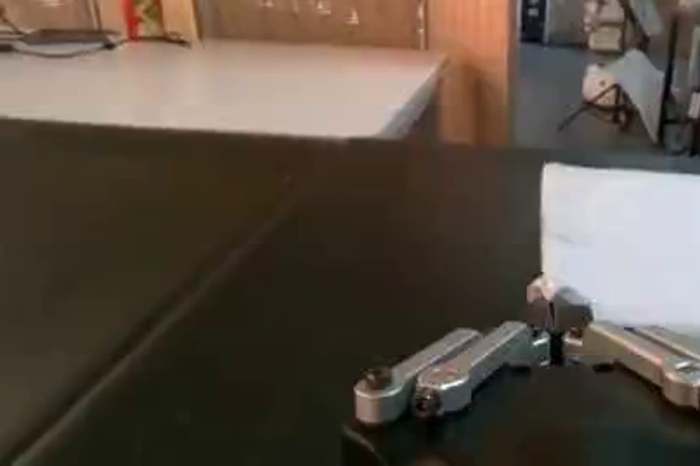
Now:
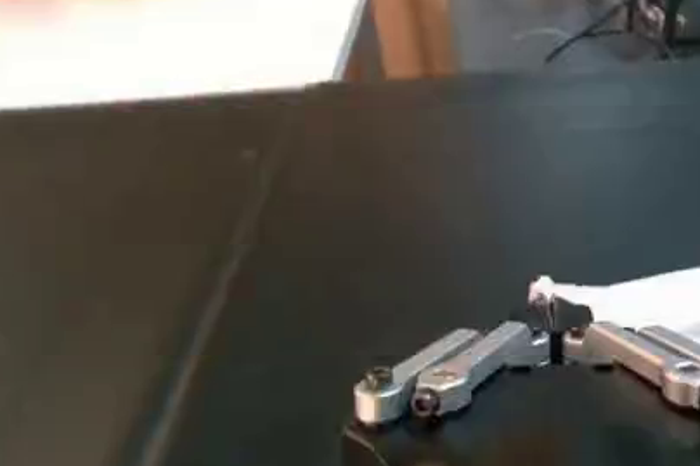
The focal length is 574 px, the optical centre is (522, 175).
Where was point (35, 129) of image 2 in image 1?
[112, 140]
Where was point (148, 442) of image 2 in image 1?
[93, 385]
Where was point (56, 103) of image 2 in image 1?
[137, 126]
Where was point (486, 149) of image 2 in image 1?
[499, 203]
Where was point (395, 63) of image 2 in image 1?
hidden
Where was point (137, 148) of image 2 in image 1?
[188, 163]
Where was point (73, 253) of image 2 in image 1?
[99, 230]
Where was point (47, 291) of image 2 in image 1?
[64, 255]
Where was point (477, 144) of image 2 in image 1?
[493, 198]
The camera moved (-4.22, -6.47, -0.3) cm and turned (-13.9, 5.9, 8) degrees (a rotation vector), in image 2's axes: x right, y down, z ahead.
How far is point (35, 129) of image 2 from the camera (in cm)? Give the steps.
In image 1: (112, 140)
Lens distortion: small
Corrected for the turn = (112, 140) rotated by (13.9, -5.9, -8) degrees = (-13, 57)
Shift in y = 57 - 129 = -72 px
Pixels from centre = 57 - 175 = -118 px
Depth = (focal length * move down - pixels from centre * move ahead) / shift = (574 * (-6.47) - (-118) * (-0.3)) / (-72) = (-3713.78 - 35.4) / (-72) = -3749.18 / (-72) = 52.1 cm
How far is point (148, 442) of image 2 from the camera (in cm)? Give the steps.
In image 1: (93, 385)
Lens distortion: small
Corrected for the turn = (93, 385) rotated by (13.9, -5.9, -8) degrees = (54, 309)
Shift in y = 309 - 442 = -133 px
Pixels from centre = 309 - 175 = 134 px
Depth = (focal length * move down - pixels from centre * move ahead) / shift = (574 * (-6.47) - 134 * (-0.3)) / (-133) = (-3713.78 - (-40.2)) / (-133) = -3673.58 / (-133) = 27.6 cm
